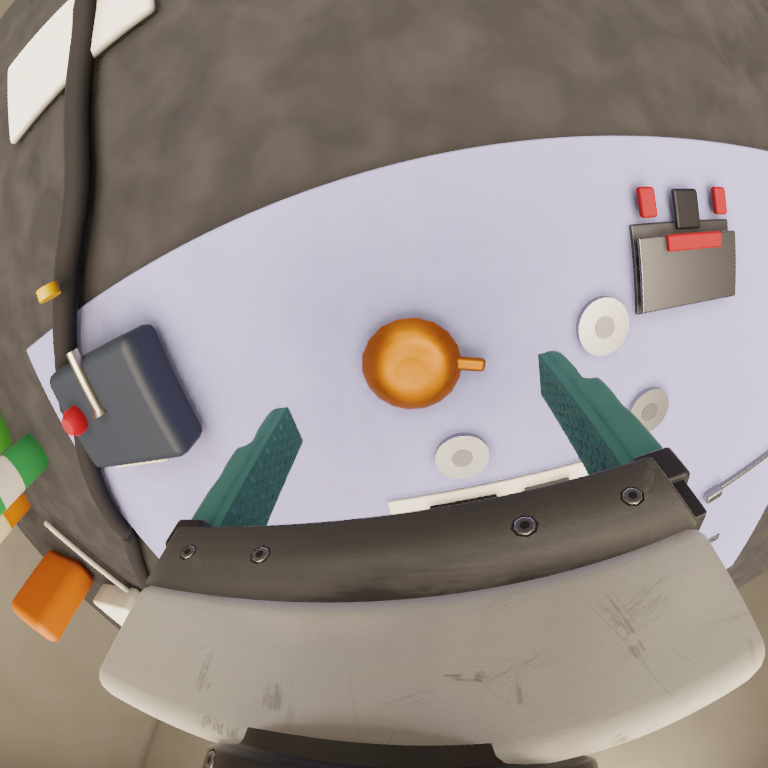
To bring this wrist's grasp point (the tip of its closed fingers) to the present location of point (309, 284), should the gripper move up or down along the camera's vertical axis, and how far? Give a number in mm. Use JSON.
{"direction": "up", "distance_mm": 62}

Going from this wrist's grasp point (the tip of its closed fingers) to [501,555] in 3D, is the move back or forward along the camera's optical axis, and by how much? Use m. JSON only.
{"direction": "back", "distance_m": 0.102}

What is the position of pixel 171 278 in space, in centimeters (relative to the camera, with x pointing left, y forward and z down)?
(13.2, 18.8, -6.6)

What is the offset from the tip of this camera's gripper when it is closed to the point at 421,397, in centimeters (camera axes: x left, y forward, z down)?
(-0.8, 4.3, 0.0)

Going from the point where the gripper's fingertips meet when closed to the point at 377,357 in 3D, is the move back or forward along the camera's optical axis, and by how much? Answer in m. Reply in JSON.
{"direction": "forward", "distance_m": 0.036}

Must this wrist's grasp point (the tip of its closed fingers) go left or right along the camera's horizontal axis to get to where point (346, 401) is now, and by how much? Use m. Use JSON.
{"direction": "left", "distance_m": 0.036}

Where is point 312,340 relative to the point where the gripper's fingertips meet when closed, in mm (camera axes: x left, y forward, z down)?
(54, 49, -32)

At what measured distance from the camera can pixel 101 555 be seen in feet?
1.267

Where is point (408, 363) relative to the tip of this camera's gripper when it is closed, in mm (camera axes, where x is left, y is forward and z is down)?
(0, 35, -18)

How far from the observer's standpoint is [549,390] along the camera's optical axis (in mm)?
130

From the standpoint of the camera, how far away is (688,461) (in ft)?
0.731

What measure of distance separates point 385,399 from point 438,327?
1.98 inches

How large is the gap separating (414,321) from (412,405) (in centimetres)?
4.8

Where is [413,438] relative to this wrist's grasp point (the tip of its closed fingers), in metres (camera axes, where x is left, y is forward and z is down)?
(-0.006, 0.074, 0.028)

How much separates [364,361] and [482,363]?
0.065 m

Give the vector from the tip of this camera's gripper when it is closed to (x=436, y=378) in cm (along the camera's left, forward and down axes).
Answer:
(-1.6, 3.7, -1.0)

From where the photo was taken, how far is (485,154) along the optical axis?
14.8 cm

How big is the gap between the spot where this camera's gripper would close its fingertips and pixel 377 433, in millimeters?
80

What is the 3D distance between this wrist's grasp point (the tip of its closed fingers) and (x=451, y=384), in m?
0.049

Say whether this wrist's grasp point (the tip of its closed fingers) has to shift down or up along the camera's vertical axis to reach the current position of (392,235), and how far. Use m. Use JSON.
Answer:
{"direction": "up", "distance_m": 0.083}
